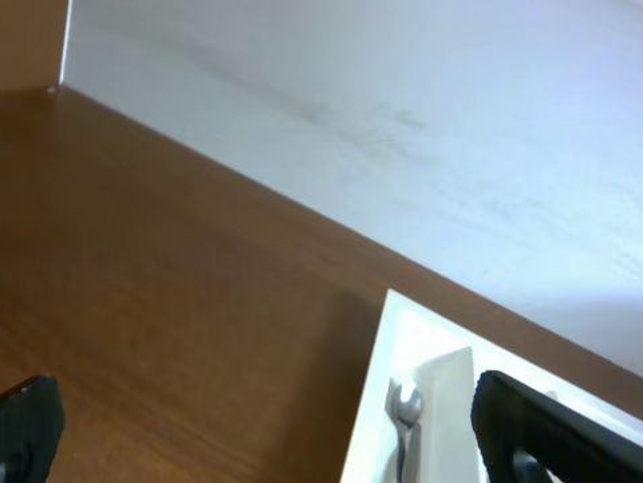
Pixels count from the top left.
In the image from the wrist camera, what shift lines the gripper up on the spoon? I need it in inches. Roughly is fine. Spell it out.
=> four inches to the right, eight inches down
